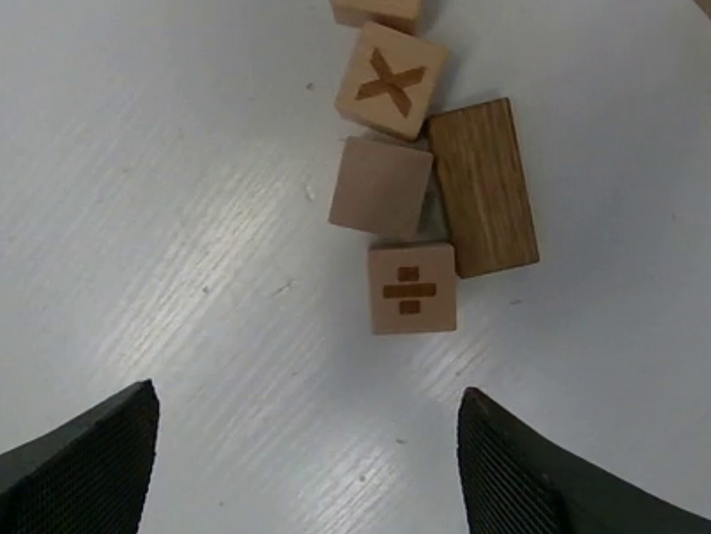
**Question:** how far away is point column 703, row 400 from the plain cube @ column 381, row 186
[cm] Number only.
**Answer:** 15.3

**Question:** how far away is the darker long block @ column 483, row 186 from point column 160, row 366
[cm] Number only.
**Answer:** 14.6

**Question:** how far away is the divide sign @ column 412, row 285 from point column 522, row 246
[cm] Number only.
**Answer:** 4.4

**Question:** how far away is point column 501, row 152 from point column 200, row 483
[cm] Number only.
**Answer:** 17.9

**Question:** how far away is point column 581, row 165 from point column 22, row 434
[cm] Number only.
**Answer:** 25.1

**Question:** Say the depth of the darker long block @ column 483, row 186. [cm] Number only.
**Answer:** 25.1

